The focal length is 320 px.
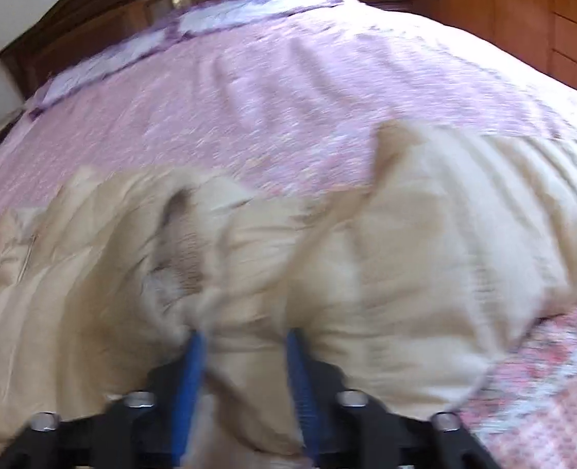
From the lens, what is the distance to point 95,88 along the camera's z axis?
0.907m

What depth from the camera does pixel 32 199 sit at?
387mm

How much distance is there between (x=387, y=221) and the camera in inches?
5.46

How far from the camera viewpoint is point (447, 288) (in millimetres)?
122

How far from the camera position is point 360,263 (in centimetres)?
13.2

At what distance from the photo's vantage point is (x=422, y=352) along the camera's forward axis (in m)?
0.113

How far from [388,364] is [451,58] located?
0.566m

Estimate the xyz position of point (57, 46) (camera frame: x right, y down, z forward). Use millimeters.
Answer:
(-1230, -1124, 1217)

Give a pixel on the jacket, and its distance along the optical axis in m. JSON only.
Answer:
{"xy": [477, 233], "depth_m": 0.133}

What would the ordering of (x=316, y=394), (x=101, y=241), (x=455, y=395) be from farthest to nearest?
(x=101, y=241) → (x=455, y=395) → (x=316, y=394)

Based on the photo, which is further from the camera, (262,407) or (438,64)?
(438,64)

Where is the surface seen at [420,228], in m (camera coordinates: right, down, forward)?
(0.059, -0.004, 0.134)

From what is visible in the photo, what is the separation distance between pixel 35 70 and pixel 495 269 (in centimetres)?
213.2

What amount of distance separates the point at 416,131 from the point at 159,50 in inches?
50.18

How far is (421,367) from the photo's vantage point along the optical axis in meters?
0.110

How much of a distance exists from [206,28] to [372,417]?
4.669ft

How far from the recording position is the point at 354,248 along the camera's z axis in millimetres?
137

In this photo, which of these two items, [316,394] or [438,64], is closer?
[316,394]
